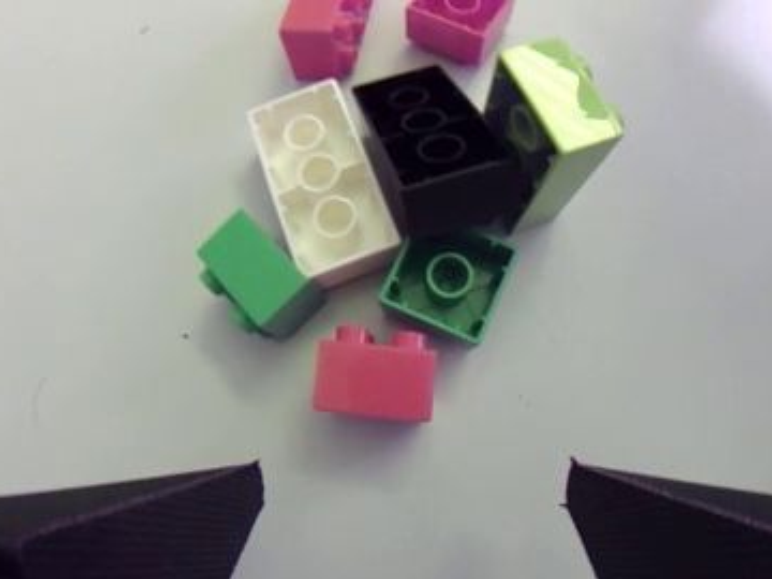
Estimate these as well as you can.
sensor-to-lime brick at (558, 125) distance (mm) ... 98
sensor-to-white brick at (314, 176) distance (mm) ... 141
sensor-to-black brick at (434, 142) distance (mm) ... 127
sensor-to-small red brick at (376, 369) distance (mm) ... 127
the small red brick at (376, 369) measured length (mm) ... 32
